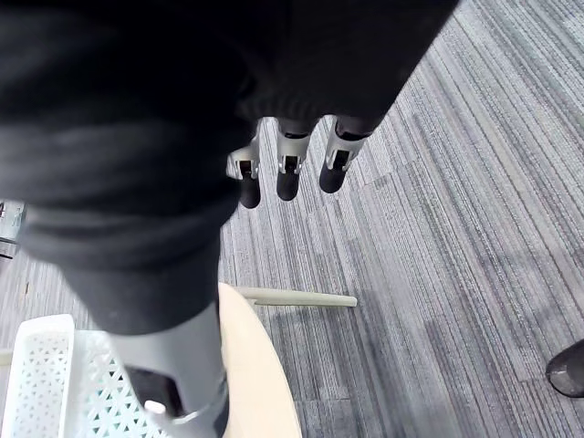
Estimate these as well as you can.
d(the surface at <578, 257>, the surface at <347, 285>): 413mm
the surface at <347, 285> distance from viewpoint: 674mm
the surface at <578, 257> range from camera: 437mm
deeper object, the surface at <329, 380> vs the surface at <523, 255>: The surface at <329, 380>
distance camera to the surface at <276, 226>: 861mm
